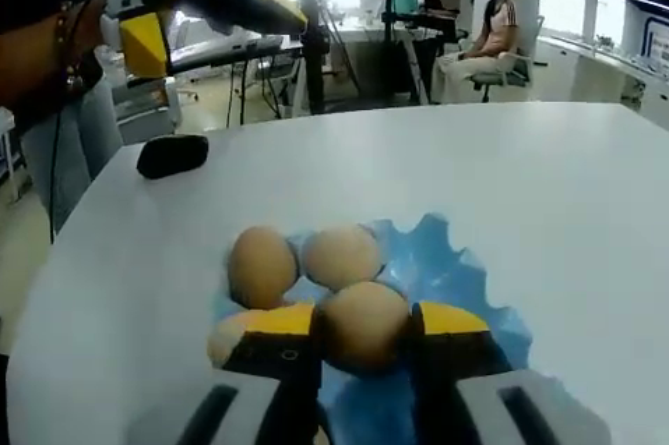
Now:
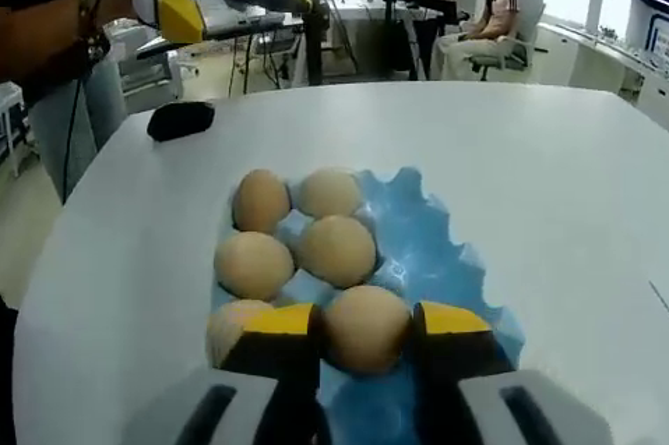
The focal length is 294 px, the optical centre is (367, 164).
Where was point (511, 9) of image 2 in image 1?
[510, 24]
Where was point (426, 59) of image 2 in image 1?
[427, 79]
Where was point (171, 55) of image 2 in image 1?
[168, 81]
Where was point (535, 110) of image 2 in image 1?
[552, 131]
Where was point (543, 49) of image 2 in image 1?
[543, 62]
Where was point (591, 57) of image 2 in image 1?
[590, 67]
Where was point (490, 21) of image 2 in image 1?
[489, 38]
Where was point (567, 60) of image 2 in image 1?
[567, 72]
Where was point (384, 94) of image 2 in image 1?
[388, 121]
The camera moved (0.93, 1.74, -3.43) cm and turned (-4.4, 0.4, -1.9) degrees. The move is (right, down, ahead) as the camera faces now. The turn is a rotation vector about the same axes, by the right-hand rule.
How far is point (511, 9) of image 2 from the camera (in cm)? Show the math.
Match in image 1: (510, 24)
Lens distortion: too large to triangulate
Estimated depth ≈ 152.4 cm
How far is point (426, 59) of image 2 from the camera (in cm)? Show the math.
Match in image 1: (427, 79)
Lens distortion: too large to triangulate
Estimated depth ≈ 198.4 cm
